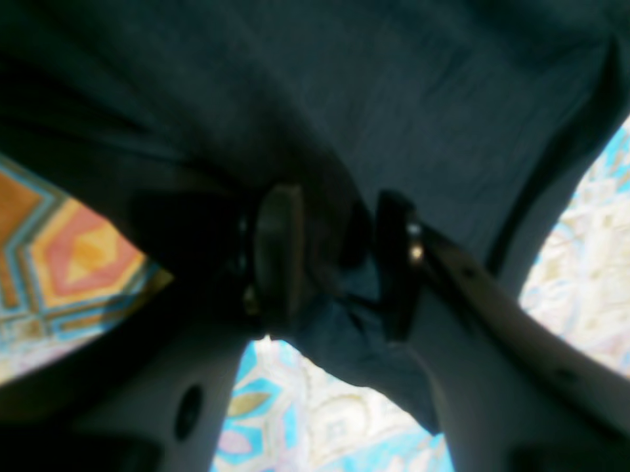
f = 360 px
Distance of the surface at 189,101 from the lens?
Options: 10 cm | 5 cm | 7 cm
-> 10 cm
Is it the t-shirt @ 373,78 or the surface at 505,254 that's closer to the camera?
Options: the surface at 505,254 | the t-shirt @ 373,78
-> the t-shirt @ 373,78
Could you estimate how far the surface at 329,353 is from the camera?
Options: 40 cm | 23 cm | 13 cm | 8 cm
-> 13 cm
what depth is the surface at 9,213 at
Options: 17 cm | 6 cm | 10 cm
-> 10 cm
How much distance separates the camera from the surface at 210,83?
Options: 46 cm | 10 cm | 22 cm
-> 10 cm
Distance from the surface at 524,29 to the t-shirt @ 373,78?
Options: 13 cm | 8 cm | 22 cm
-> 8 cm
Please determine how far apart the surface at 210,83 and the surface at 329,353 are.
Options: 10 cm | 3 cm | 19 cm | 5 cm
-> 10 cm
